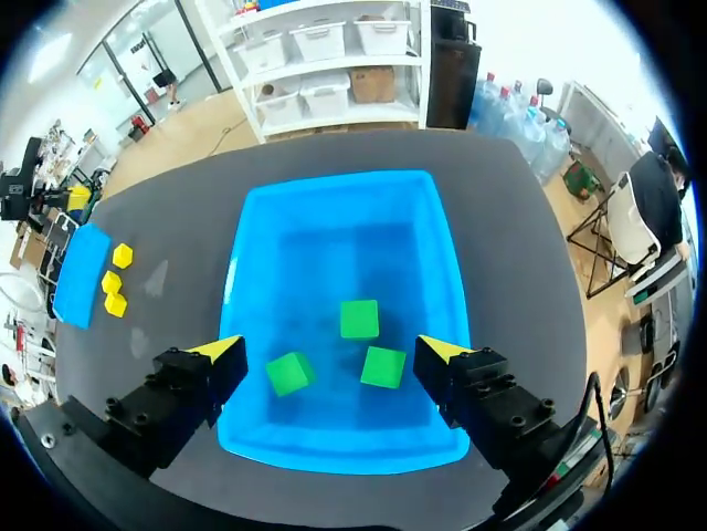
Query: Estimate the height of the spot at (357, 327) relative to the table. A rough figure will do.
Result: 4 cm
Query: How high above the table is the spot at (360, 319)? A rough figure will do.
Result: 4 cm
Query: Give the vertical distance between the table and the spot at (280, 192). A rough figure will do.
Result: 7 cm
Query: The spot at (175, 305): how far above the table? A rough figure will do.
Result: 0 cm
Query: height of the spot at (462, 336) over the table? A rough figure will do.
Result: 7 cm
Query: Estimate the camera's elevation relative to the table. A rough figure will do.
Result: 22 cm
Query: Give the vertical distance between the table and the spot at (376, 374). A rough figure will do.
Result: 4 cm
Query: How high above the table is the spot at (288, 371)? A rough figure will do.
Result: 4 cm
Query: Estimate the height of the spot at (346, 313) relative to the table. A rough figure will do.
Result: 4 cm
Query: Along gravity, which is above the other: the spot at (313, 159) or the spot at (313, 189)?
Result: The spot at (313, 189)
